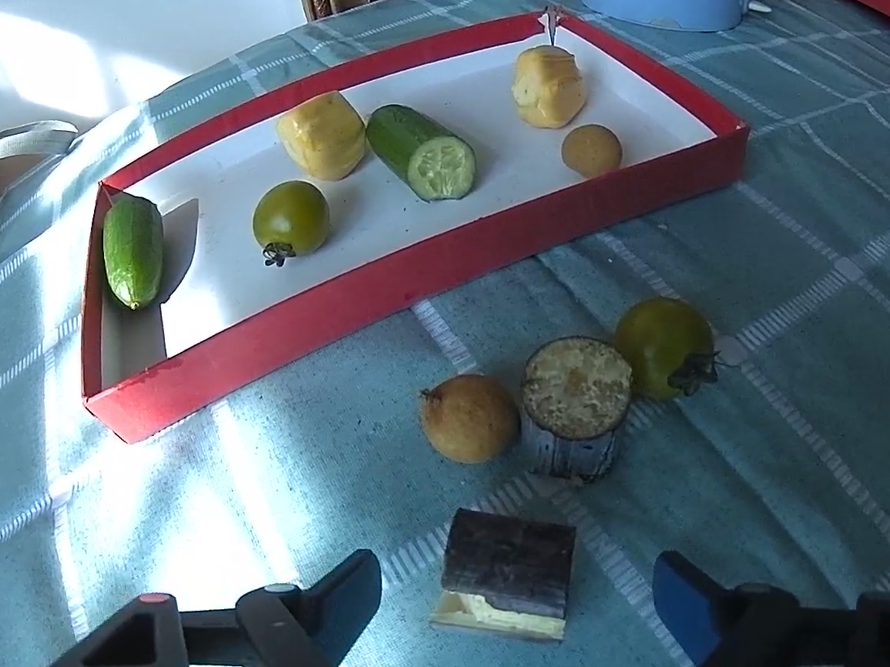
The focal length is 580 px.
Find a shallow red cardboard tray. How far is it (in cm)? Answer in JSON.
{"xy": [152, 399], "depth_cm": 18.4}
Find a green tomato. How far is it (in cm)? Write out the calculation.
Location: (666, 340)
Opposite edges: (646, 300), (688, 394)
Apparent size = √((688 - 646)² + (394 - 300)²) = 103 px
Actual size ≈ 3.4 cm
Distance from the camera = focal length × actual size / apparent size = 580 × 3.4 / 103 = 19.1 cm
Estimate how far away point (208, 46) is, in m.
0.50
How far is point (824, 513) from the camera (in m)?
0.17
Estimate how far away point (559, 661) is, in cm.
15.7
